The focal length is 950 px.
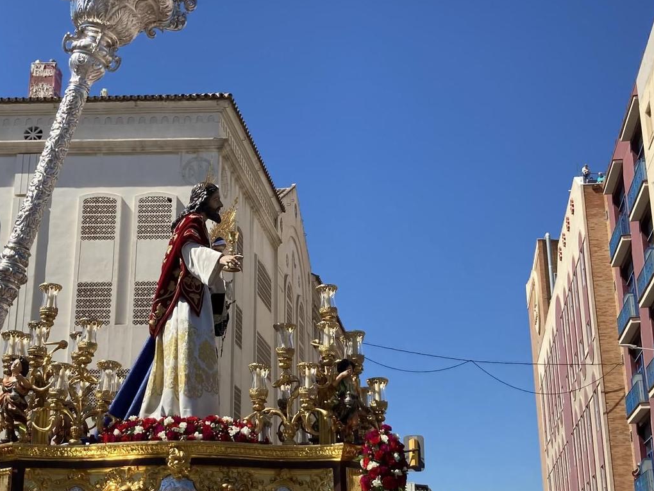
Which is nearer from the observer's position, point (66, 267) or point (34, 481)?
point (34, 481)

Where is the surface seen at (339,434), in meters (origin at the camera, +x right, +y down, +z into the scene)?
(0.13, 2.13, 10.67)

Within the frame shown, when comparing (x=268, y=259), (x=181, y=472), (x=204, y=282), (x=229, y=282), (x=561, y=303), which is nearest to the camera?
(x=181, y=472)

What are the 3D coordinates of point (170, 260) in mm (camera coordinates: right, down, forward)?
(-1964, 185, 11814)

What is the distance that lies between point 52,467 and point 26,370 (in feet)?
4.67

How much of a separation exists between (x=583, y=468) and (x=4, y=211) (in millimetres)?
27961

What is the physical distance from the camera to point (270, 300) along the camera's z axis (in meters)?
28.8

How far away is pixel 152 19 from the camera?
11541mm

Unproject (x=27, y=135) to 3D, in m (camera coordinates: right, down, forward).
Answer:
(-7.97, -2.94, 25.06)

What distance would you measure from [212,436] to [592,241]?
3016cm

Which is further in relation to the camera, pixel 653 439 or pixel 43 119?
pixel 653 439

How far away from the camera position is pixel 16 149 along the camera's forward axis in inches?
980

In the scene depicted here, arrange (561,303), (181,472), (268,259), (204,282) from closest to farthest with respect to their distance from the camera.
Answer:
(181,472) < (204,282) < (268,259) < (561,303)

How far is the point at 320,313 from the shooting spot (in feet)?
37.2

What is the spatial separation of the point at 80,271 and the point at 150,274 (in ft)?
5.89

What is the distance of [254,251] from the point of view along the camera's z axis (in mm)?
27119

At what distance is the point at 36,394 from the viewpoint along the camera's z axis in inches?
431

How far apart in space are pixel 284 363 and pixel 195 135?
1449 cm

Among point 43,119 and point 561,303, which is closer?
point 43,119

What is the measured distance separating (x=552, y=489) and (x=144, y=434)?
1931 inches

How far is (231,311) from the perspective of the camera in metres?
23.7

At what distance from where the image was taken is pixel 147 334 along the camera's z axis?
22851 millimetres

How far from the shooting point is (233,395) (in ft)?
76.5
